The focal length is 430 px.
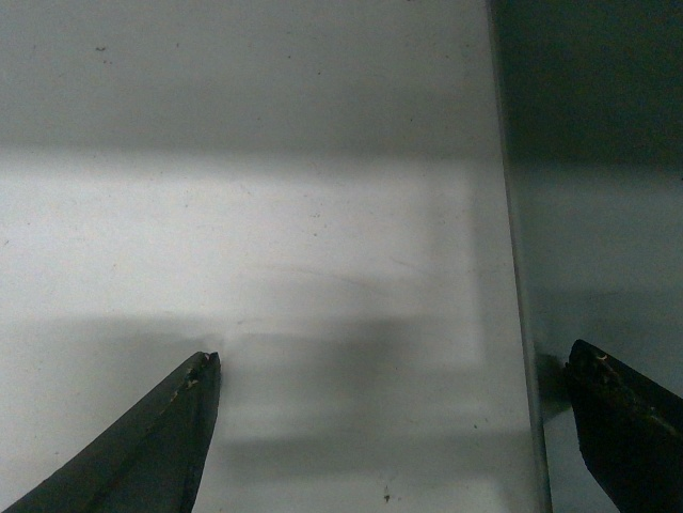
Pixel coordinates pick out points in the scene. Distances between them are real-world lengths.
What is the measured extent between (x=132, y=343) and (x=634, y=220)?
0.13 metres

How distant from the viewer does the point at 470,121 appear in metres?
0.12

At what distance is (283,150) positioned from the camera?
11.9 cm

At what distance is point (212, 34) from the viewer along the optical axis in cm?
12.7

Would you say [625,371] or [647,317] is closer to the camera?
[625,371]

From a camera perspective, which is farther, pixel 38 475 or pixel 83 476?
pixel 38 475

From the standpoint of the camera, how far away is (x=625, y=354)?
105 millimetres

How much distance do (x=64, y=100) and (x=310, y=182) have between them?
72 millimetres

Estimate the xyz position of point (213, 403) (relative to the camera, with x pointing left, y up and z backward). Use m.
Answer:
(0.031, -0.031, -0.097)

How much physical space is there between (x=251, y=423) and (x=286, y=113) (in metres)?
0.08

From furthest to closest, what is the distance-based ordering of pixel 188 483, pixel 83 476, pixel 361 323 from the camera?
pixel 361 323 > pixel 188 483 > pixel 83 476

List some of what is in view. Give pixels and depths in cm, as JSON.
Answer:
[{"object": "tray", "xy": [320, 246], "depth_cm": 11.2}, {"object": "bare shelf", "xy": [266, 213], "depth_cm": 11.4}]

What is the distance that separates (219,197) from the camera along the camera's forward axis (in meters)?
0.11

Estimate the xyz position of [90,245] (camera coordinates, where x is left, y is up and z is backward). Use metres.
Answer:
(0.066, 0.006, -0.110)

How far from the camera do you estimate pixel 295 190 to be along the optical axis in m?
0.12

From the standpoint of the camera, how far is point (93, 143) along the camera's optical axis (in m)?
0.12

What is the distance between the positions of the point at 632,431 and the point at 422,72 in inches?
4.09

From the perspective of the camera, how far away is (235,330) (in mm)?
105
